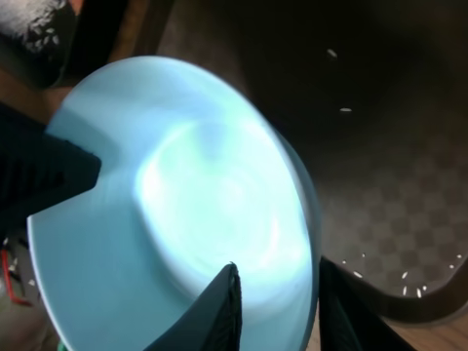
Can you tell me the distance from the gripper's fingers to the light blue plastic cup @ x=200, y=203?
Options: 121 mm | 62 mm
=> 62 mm
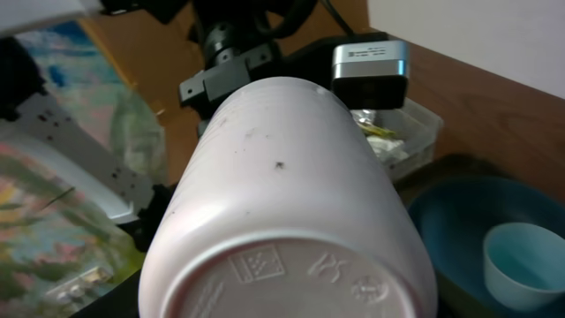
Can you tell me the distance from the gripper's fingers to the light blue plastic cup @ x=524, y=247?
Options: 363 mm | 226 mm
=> 363 mm
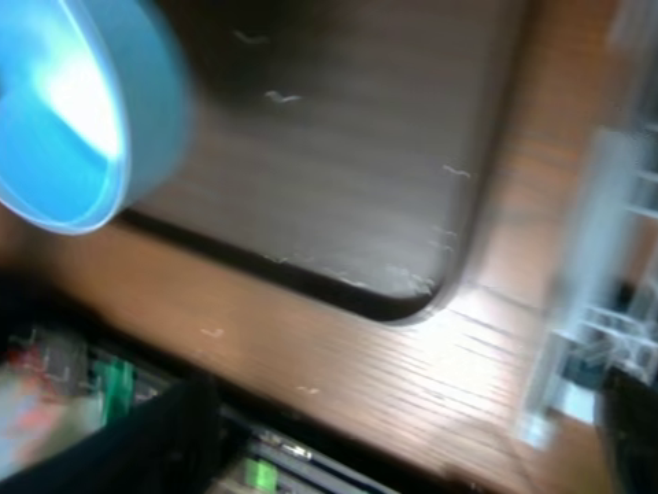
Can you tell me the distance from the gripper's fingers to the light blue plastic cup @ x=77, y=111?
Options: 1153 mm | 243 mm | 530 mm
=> 243 mm
